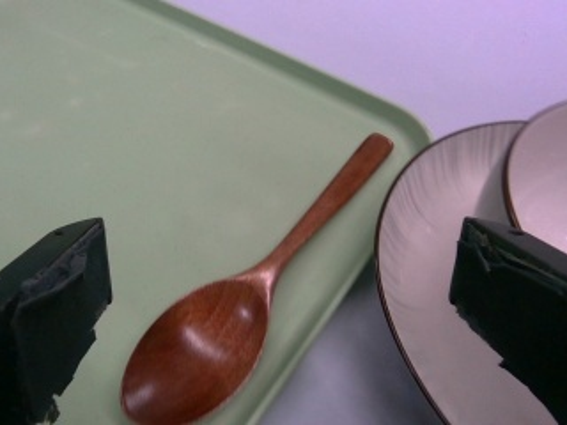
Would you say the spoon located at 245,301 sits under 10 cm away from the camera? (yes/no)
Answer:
No.
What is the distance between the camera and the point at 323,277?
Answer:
Approximately 17.9 cm.
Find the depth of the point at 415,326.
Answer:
Approximately 15.8 cm.
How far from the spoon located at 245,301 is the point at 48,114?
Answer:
It's about 17.9 cm.
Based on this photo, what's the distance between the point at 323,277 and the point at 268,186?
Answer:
Looks like 5.8 cm.
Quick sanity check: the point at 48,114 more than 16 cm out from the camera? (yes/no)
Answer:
Yes.
